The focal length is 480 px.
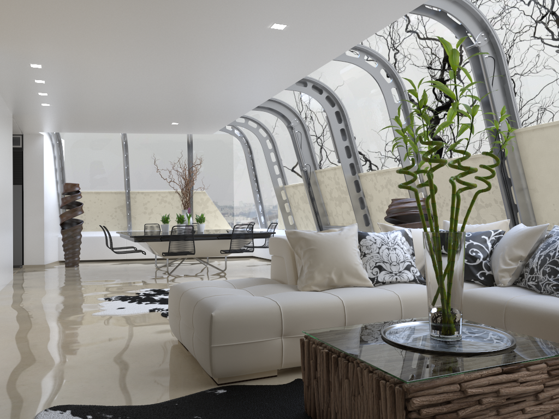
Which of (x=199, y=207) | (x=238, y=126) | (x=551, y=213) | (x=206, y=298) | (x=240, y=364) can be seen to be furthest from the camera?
(x=199, y=207)

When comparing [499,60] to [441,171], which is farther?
[441,171]

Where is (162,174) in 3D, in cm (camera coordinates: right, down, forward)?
(-291, -88, 1211)

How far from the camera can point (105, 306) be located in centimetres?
564

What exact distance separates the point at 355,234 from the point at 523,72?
105 inches

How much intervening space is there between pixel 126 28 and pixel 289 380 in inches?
145

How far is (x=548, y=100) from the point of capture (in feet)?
15.7

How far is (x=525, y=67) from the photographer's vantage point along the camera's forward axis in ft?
16.0

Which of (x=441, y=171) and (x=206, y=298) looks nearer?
(x=206, y=298)

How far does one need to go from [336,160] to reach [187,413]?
6.67 meters

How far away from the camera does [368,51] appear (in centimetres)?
636

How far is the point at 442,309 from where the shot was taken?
2306mm

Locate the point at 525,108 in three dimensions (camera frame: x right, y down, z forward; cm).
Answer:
(256, -105, 502)

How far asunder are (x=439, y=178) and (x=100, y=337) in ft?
14.9

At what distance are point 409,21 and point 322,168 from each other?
4.03 meters

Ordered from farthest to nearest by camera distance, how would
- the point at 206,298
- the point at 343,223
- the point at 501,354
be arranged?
the point at 343,223 → the point at 206,298 → the point at 501,354

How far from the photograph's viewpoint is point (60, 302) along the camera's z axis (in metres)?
6.01

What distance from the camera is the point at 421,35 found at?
224 inches

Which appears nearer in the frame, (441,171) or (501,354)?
(501,354)

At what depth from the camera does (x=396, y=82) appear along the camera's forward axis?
6.57 m

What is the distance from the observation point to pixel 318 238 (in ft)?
12.3

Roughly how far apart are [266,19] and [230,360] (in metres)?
3.20

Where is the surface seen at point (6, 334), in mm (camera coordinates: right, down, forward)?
(-2448, 1125, 4346)
